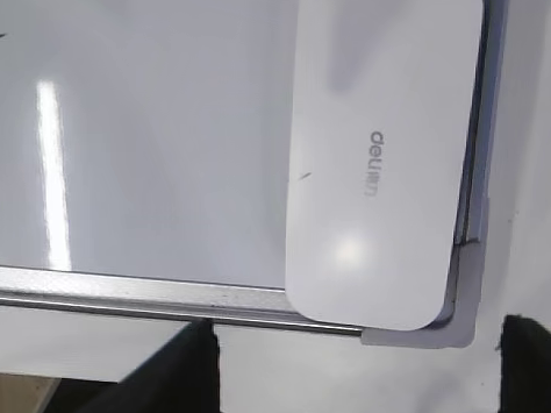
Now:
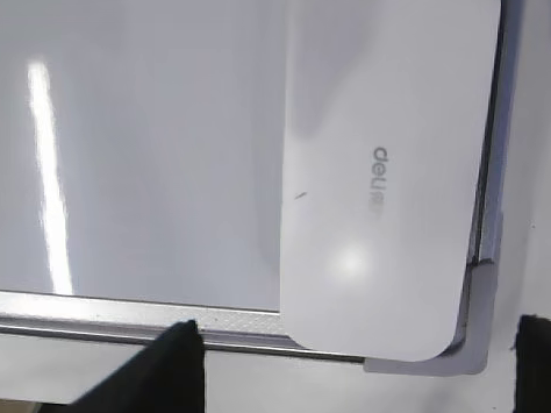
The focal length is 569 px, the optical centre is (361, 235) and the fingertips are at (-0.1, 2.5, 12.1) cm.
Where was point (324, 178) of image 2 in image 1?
[327, 160]
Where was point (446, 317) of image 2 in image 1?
[435, 287]
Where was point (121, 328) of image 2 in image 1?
[138, 303]
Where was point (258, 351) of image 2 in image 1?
[264, 325]
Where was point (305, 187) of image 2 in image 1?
[309, 168]
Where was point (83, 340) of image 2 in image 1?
[102, 314]
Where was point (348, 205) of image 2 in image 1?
[347, 185]
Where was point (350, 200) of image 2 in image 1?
[349, 180]
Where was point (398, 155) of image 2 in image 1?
[392, 138]
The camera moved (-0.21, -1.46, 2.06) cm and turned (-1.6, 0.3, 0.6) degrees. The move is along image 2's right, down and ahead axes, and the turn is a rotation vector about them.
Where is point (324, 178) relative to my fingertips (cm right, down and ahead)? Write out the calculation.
Match in image 1: (327, 160)
Lens distortion: small
With the camera's turn undone = (327, 160) rotated by (1.6, -0.3, -0.6) degrees = (323, 144)
Disparity in y = 144 - 178 = -34 px
Pixels from centre = 144 - 235 = -91 px
Depth = (focal length · move down - pixels from centre · move ahead) / disparity = (569 · (-1.46) - (-91) · 2.06) / (-34) = (-830.74 - (-187.46)) / (-34) = -643.28 / (-34) = 18.9 cm
Right of the camera = (x - centre x) · depth / focal length = (324 - 361) · 18.9 / 569 = -1.2 cm
Down from the camera = (y - centre y) · depth / focal length = (178 - 235) · 18.9 / 569 = -1.9 cm
From the fingertips = (right, down, depth) - fingertips = (-1.2, -1.9, 18.9) - (-0.1, 2.5, 12.1) = (-1.1, -4.4, 6.8) cm
If I closed now, would that point be between the fingertips? no
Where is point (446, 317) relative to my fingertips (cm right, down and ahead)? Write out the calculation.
Match in image 1: (435, 287)
Lens distortion: small
With the camera's turn undone = (435, 287) rotated by (1.6, -0.3, -0.6) degrees = (432, 270)
Disparity in y = 270 - 317 = -47 px
Pixels from centre = 270 - 235 = 35 px
Depth = (focal length · move down - pixels from centre · move ahead) / disparity = (569 · (-1.46) - 35 · 2.06) / (-47) = (-830.74 - 72.1) / (-47) = -902.84 / (-47) = 19.2 cm
Right of the camera = (x - centre x) · depth / focal length = (446 - 361) · 19.2 / 569 = 2.9 cm
Down from the camera = (y - centre y) · depth / focal length = (317 - 235) · 19.2 / 569 = 2.8 cm
From the fingertips = (right, down, depth) - fingertips = (2.9, 2.8, 19.2) - (-0.1, 2.5, 12.1) = (3.0, 0.3, 7.1) cm
If I closed now, would that point be between the fingertips? no
